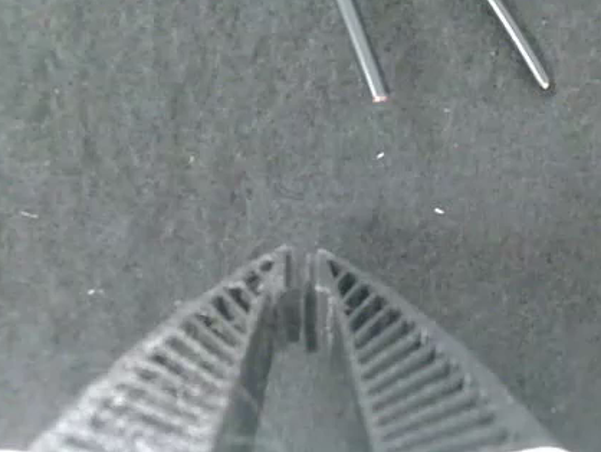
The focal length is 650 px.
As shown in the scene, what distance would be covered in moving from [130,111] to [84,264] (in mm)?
33

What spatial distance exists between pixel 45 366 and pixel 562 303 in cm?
10.5

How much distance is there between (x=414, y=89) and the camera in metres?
0.132

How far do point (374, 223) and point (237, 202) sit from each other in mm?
29

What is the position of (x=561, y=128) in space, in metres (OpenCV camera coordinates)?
(0.054, -0.020, 0.130)

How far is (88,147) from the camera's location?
0.459 ft

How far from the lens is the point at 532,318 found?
131mm

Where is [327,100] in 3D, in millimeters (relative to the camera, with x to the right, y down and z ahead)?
(5, -26, 134)

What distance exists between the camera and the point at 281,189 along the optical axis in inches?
5.33

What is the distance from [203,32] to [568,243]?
0.286ft

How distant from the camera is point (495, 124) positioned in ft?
0.428

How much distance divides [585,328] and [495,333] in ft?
0.059

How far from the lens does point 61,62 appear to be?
0.140 meters

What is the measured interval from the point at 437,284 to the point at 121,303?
65 mm

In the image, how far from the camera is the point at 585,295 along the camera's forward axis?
0.426ft

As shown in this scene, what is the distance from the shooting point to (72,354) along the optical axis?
138 millimetres

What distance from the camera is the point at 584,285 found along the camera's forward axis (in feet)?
0.426

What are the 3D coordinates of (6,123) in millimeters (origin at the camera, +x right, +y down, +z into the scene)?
(-62, -22, 142)
